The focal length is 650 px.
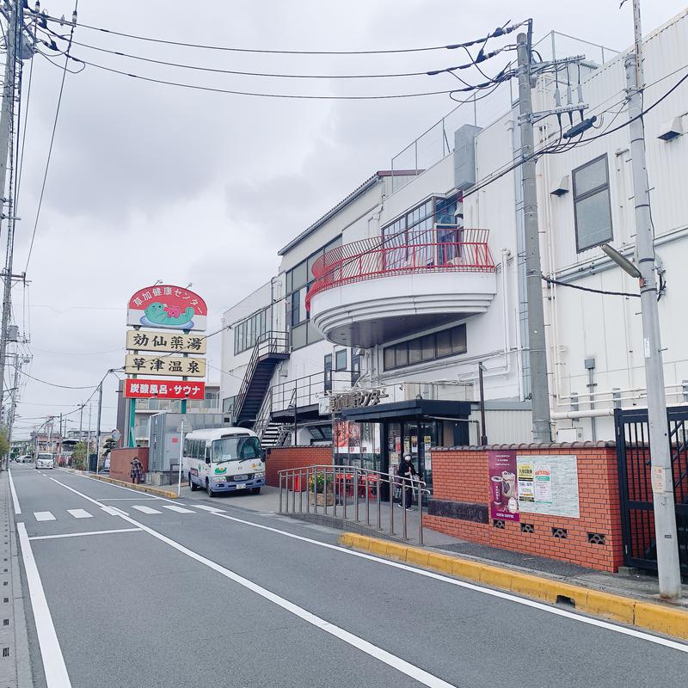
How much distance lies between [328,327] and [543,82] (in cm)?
961

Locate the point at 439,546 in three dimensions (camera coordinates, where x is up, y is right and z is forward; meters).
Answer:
(-3.41, 1.61, 10.93)

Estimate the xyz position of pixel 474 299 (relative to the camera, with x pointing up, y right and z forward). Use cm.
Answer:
(126, 371, 1850)

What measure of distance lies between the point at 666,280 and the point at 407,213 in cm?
1052

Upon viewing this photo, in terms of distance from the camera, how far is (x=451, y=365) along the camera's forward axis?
1967 cm

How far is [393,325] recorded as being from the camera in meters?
20.7

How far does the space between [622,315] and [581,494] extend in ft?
22.1

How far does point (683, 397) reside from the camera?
13.0 metres

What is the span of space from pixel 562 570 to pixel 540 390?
2873mm

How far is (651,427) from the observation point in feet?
24.3

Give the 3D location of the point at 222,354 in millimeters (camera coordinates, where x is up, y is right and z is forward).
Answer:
(-735, -8315, 44375)

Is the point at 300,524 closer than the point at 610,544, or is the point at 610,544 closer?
the point at 610,544

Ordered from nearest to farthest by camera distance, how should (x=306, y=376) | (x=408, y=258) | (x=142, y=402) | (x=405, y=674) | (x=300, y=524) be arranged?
(x=405, y=674) < (x=300, y=524) < (x=408, y=258) < (x=306, y=376) < (x=142, y=402)

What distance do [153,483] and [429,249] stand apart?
21.4m

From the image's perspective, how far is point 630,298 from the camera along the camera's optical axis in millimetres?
14422

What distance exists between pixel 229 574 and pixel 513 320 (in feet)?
36.6

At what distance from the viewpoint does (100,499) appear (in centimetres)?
2428

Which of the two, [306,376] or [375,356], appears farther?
[306,376]

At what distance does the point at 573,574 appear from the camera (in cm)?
845

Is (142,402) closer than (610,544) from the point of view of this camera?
No

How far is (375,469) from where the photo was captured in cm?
1983

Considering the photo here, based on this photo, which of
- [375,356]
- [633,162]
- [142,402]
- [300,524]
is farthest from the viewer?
[142,402]

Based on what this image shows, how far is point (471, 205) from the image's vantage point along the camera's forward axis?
19625 mm
